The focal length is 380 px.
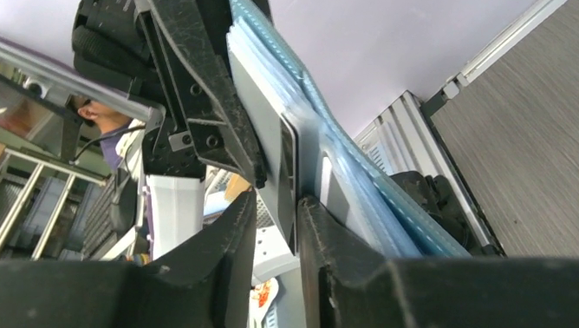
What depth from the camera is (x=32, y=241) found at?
3.462m

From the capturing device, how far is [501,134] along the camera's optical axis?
0.523 meters

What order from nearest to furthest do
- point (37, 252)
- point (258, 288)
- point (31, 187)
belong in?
point (258, 288) → point (37, 252) → point (31, 187)

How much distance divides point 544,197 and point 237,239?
1.550ft

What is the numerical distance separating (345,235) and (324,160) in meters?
0.026

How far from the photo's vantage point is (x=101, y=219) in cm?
74.5

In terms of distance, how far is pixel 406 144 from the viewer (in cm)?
66.9

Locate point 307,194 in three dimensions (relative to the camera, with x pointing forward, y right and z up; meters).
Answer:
(0.134, 0.006, -0.011)

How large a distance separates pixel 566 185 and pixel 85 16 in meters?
0.506

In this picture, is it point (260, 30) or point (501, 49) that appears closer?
point (260, 30)

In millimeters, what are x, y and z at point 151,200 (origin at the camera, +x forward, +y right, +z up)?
(374, -139, -36)

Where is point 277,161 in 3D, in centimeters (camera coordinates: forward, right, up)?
(13.9, -0.4, 0.1)

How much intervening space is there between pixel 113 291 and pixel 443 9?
0.693 metres

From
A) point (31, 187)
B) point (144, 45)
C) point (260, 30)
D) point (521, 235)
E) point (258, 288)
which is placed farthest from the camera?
point (31, 187)

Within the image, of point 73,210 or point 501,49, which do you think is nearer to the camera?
point 501,49

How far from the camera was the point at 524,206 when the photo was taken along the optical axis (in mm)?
461

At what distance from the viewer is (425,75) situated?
703 mm

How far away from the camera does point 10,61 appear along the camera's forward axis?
0.581 metres

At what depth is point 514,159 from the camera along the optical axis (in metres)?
0.494

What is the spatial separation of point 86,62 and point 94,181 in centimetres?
430.7

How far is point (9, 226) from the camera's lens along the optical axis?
339.6 centimetres

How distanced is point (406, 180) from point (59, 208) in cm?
401.0

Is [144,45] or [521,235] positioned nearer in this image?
[144,45]
